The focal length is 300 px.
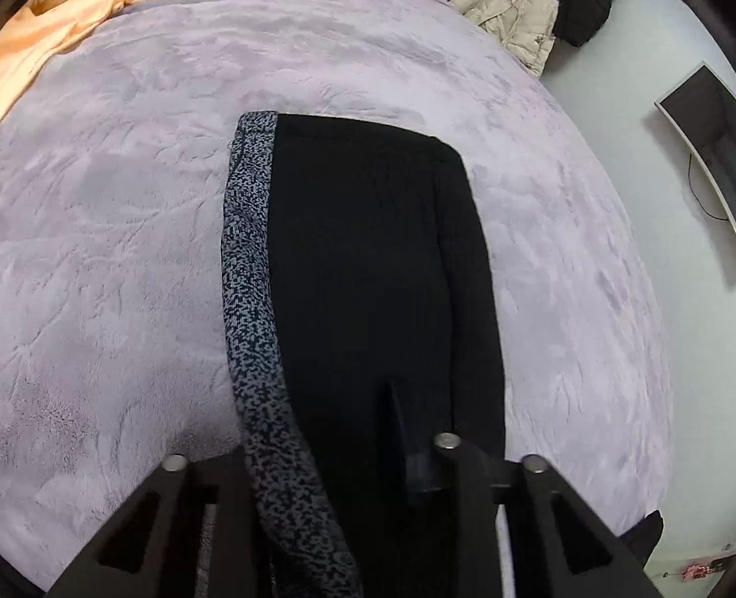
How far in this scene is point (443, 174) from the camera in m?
0.173

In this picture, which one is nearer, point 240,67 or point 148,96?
point 148,96

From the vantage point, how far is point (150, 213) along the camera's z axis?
4.06 inches

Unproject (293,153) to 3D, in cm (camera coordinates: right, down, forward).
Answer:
(-3.7, -7.5, 13.8)

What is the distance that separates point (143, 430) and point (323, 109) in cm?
19.1

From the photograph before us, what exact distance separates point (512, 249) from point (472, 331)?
7.5 cm

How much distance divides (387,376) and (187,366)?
76mm

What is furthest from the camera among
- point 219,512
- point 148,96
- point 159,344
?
point 148,96

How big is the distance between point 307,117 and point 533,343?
0.182 meters

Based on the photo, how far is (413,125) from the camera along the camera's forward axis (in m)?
0.188

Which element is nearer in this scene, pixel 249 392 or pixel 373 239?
pixel 249 392

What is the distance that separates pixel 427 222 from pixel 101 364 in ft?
0.538

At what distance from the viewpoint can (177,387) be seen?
87 mm

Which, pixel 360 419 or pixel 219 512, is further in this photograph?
pixel 360 419

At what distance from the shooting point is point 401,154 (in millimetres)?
166

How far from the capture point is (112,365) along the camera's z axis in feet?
0.260

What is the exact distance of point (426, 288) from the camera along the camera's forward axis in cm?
13.5

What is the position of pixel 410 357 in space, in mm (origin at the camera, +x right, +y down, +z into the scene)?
(17, 24, 121)

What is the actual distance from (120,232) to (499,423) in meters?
0.193

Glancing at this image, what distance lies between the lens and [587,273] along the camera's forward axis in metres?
0.219

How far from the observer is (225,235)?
11.2 cm

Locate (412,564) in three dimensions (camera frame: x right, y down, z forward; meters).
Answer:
(0.020, 0.108, 0.087)

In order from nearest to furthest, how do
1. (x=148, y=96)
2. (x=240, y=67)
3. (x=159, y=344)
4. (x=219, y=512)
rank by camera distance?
(x=219, y=512)
(x=159, y=344)
(x=148, y=96)
(x=240, y=67)
